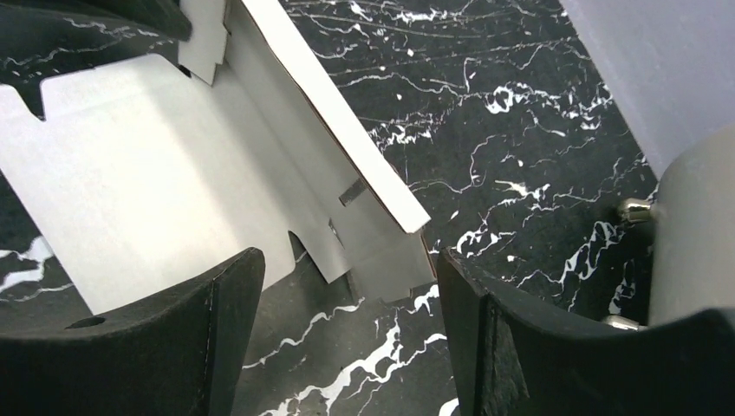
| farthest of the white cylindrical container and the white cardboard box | The white cylindrical container. |
